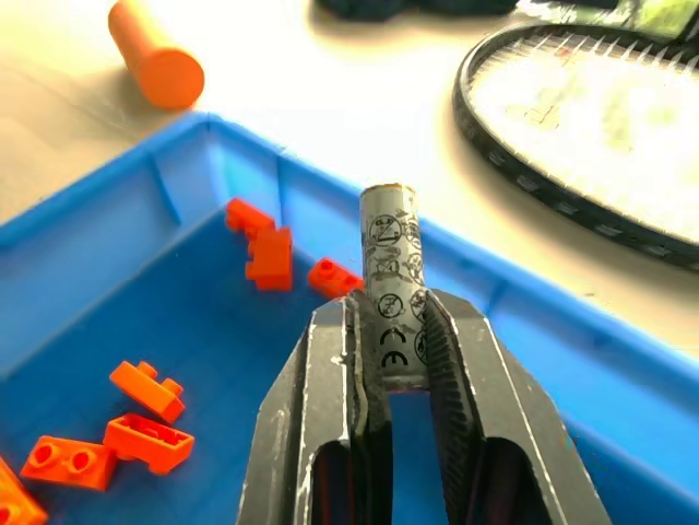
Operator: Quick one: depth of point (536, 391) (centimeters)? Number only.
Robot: 6.3
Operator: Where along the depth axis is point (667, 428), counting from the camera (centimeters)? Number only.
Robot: 15.7
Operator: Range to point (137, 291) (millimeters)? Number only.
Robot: 223
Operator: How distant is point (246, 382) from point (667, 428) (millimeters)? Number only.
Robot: 168
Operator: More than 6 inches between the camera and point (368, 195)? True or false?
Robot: false
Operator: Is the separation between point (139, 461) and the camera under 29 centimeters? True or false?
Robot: true
